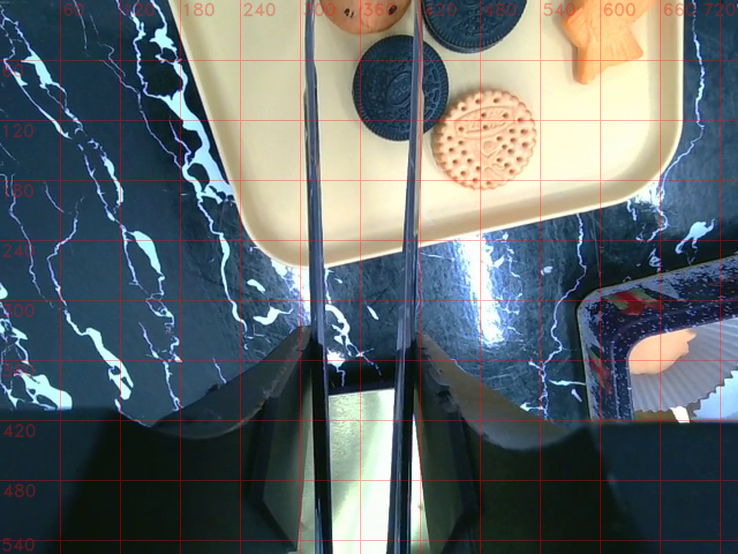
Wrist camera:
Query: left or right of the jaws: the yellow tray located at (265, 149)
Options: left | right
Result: left
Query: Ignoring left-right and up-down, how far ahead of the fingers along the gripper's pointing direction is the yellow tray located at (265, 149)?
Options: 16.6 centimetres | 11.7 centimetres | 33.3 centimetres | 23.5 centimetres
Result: 11.7 centimetres
